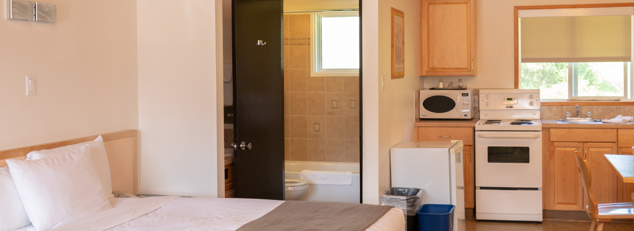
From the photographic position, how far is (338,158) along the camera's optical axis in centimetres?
650

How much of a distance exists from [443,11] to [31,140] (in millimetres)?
3902

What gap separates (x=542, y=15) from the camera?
585 cm

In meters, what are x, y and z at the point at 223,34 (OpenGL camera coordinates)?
(-0.71, 0.62, -4.81)

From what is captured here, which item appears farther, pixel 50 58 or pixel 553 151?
pixel 553 151

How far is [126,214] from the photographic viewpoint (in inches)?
125

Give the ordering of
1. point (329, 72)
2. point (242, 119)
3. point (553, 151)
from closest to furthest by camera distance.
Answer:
1. point (242, 119)
2. point (553, 151)
3. point (329, 72)

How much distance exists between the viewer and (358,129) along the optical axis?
6.41 metres

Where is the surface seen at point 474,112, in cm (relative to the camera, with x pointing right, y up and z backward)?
(157, 3, -599)

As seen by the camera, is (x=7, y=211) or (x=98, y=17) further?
(x=98, y=17)

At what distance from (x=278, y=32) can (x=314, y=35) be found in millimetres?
1750

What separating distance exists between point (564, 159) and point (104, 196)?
382cm

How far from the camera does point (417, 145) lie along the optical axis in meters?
4.66

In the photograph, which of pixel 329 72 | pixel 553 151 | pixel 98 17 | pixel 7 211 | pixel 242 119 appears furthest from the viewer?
pixel 329 72

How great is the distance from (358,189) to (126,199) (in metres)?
2.79

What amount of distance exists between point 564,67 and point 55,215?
4.81 m

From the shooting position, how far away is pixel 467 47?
5833 mm

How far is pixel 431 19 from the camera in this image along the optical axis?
588 centimetres

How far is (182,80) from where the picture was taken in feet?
13.3

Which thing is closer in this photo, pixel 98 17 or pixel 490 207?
pixel 98 17

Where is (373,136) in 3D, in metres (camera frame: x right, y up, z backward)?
(0.39, -0.14, -4.21)

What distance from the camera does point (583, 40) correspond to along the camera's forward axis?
575 cm

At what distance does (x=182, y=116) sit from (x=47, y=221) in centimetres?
131
